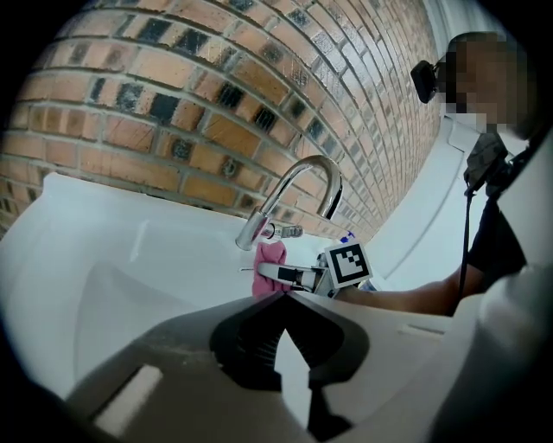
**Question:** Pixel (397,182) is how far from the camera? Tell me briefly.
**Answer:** Its depth is about 70.2 cm.

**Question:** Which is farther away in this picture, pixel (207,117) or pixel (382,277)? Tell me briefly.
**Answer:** Pixel (382,277), by depth.

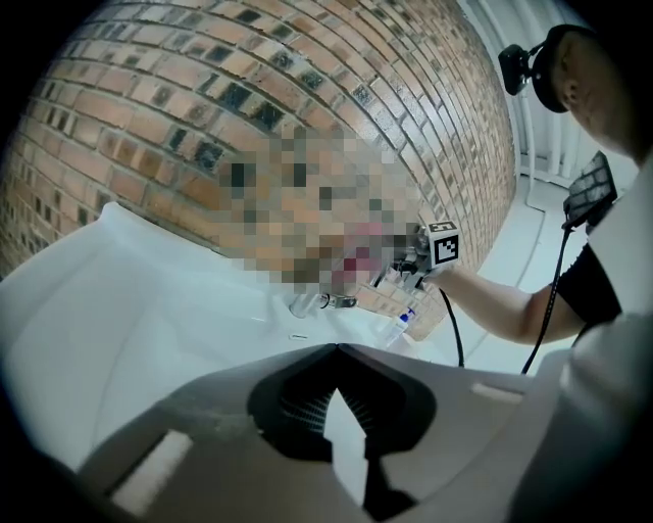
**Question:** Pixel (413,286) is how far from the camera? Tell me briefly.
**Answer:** Its depth is about 33.4 cm.

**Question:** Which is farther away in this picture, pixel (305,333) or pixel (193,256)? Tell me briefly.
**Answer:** Pixel (305,333), by depth.

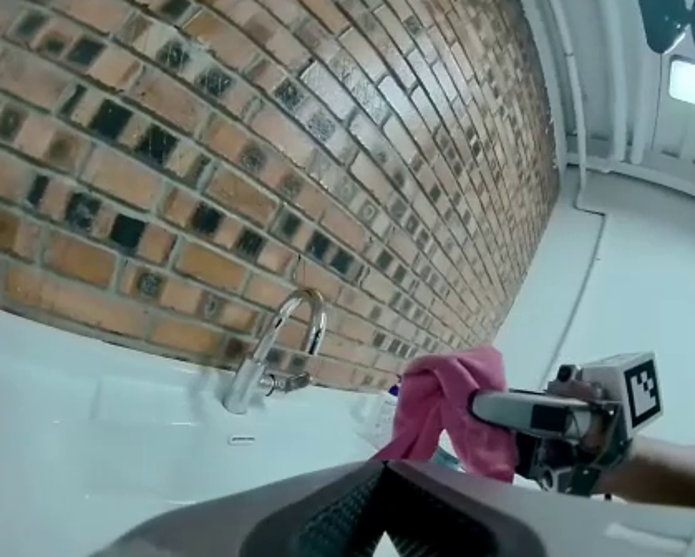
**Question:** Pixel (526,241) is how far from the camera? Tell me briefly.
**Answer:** Its depth is about 121.0 cm.

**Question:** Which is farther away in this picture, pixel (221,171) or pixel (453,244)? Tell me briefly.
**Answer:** Pixel (453,244), by depth.

